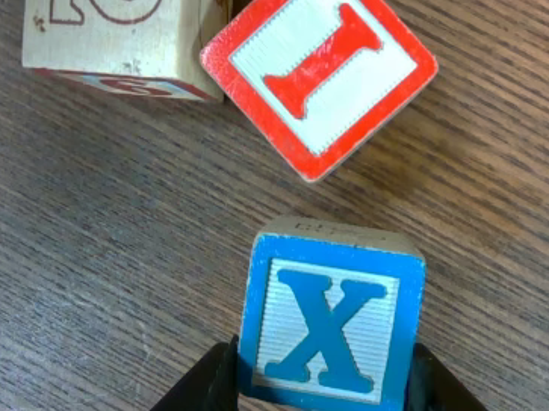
<question>Which has more distance from the camera: the spot at pixel (531, 251) or the spot at pixel (324, 253)?</question>
<answer>the spot at pixel (531, 251)</answer>
<question>Is the spot at pixel (11, 14) farther from the camera than the spot at pixel (103, 30)?</question>
<answer>yes</answer>
<question>what is distance between the spot at pixel (504, 204) and the spot at pixel (103, 30)
Measure in m.</question>
<answer>~0.089 m</answer>
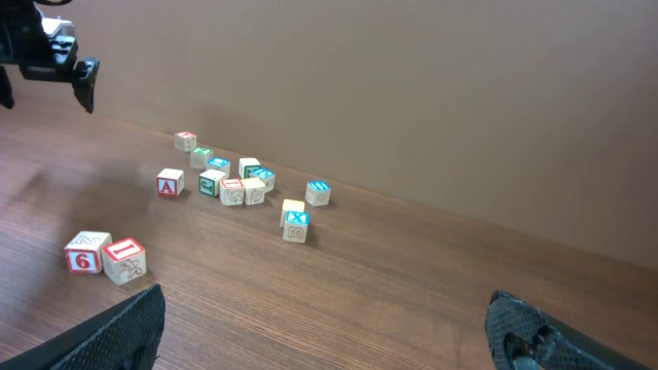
<question>Which has more distance from the camera: the spot at pixel (478, 101) or the spot at pixel (137, 218)?</question>
<answer>the spot at pixel (478, 101)</answer>
<question>Is the spot at pixel (316, 77) farther from the camera than the spot at pixel (130, 308)?</question>
<answer>yes</answer>
<question>what is distance between the spot at pixel (316, 77) and the spot at pixel (200, 53)
Measure in m.</question>
<answer>~0.237 m</answer>
